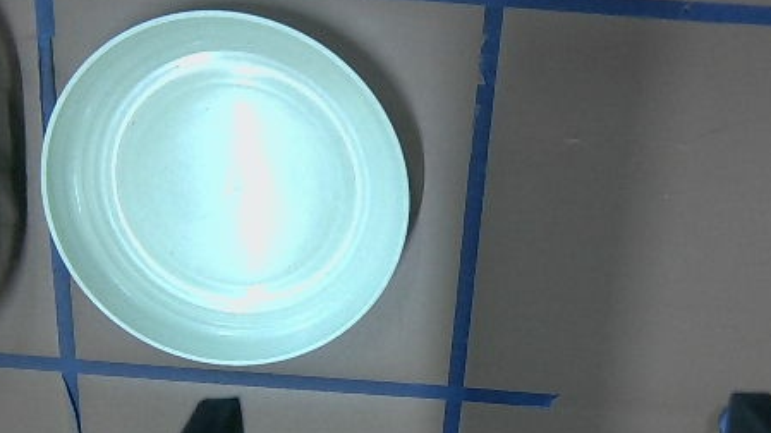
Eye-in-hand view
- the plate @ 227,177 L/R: Left
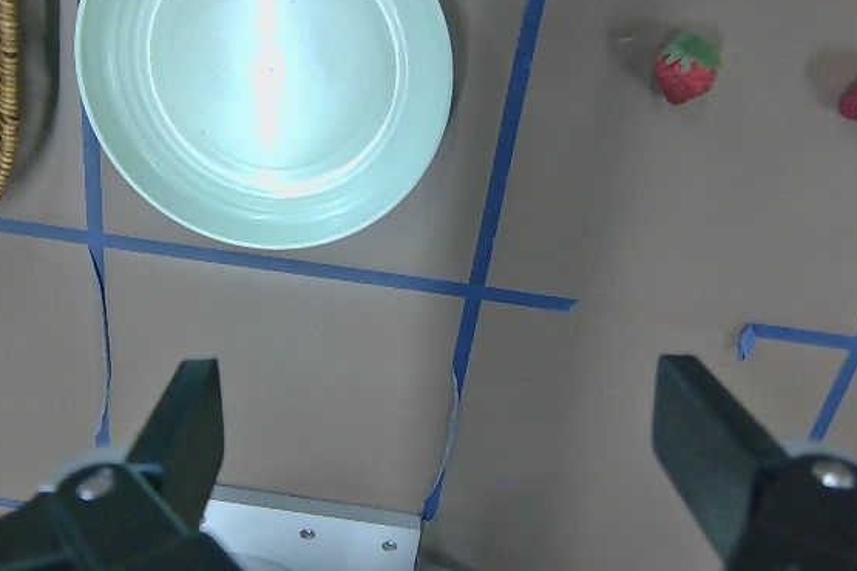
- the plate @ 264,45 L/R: Left
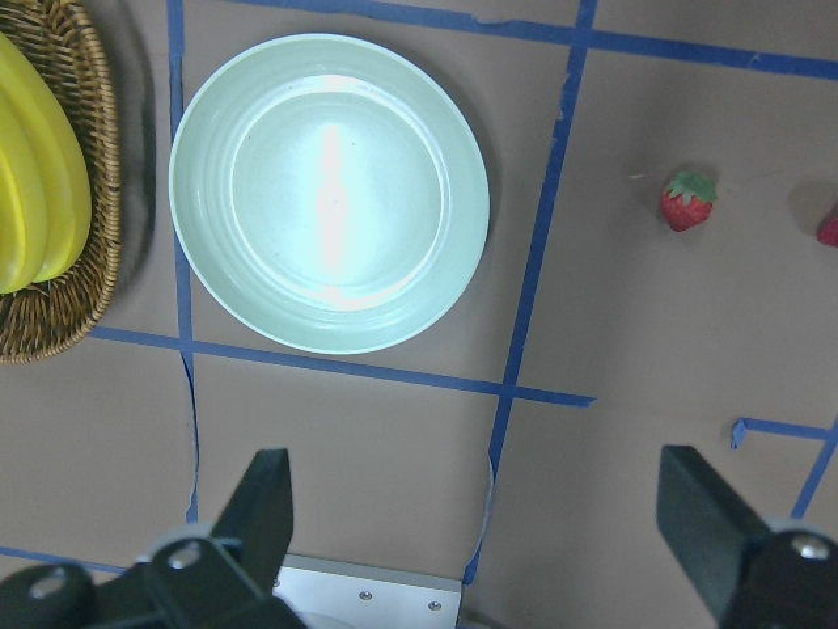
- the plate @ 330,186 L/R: Left
